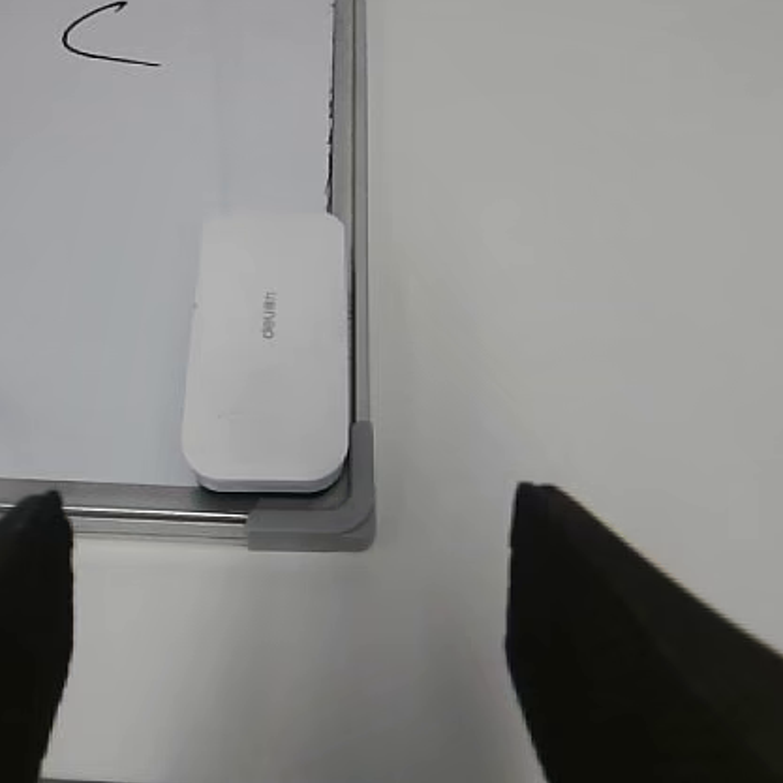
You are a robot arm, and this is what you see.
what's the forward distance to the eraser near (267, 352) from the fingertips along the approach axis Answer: Close to 216 millimeters.
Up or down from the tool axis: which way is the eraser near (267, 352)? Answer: Shift down.
